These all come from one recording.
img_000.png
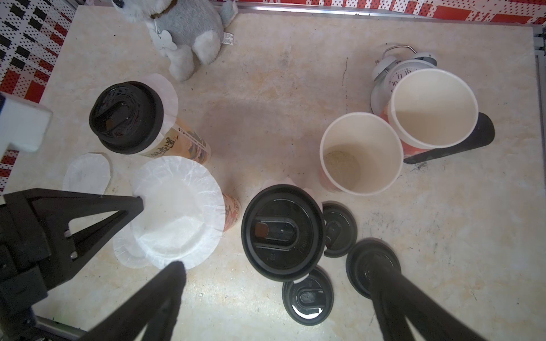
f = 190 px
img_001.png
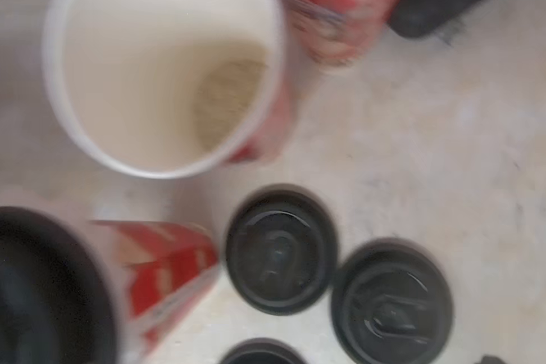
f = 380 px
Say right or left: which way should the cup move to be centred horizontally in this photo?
right
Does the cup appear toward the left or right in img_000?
right
